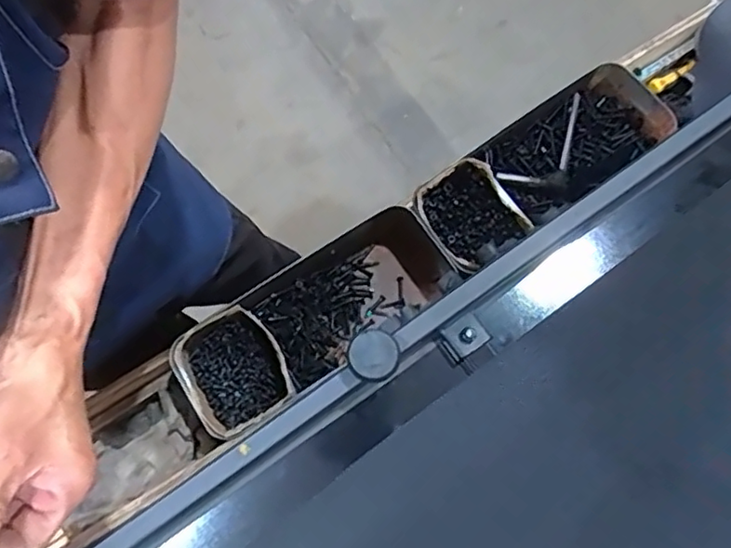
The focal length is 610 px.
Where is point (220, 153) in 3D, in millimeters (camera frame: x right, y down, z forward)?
(-338, -281, 1431)

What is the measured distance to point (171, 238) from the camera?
61.0 centimetres

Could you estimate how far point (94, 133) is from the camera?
37.6 centimetres

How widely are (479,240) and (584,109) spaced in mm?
218

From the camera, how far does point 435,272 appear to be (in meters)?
0.741

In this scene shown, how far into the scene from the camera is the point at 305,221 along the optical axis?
4.586ft

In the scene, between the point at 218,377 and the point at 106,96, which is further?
the point at 218,377

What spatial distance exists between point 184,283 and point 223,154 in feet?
2.702

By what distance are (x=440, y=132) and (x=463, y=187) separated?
2.360 ft

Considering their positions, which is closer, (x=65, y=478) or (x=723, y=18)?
(x=65, y=478)

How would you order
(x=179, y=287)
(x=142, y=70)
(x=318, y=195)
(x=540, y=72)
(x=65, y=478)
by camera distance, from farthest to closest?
(x=540, y=72), (x=318, y=195), (x=179, y=287), (x=142, y=70), (x=65, y=478)

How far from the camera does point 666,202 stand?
0.442 metres

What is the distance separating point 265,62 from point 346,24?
8.44 inches

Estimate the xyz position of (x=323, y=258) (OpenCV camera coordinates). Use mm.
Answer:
(-52, -19, 747)

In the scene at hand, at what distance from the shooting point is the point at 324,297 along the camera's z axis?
73.9cm

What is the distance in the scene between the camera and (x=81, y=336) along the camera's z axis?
1.216ft

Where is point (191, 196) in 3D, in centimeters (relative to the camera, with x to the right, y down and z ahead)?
(-17.8, -7.9, 62.7)

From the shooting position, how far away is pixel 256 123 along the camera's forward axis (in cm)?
138.7

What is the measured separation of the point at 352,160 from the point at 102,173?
3.356ft

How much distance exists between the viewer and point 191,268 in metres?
0.662

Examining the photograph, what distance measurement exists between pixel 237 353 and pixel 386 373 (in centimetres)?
36.0

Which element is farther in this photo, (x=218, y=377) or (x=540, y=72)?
(x=540, y=72)

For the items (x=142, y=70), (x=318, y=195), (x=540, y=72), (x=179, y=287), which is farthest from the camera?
(x=540, y=72)
